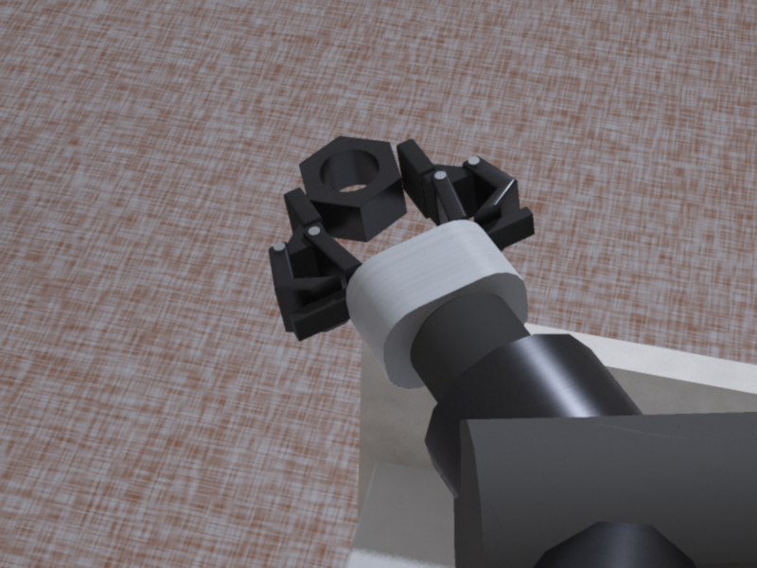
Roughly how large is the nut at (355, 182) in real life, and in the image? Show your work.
True size ≈ 4.4 cm
Endpoints: (332, 140), (381, 231)
Size in pixels = √((381 - 332)² + (231 - 140)²) = 103 px
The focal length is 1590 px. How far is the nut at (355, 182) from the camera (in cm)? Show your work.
Distance = focal length · true size / size in pixels = 1590 · 4.4 / 103 = 67.9 cm
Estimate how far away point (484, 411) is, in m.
0.527
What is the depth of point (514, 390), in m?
0.526
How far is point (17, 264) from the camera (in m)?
1.927
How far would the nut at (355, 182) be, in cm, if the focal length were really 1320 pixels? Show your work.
Distance = focal length · true size / size in pixels = 1320 · 4.4 / 103 = 56.4 cm
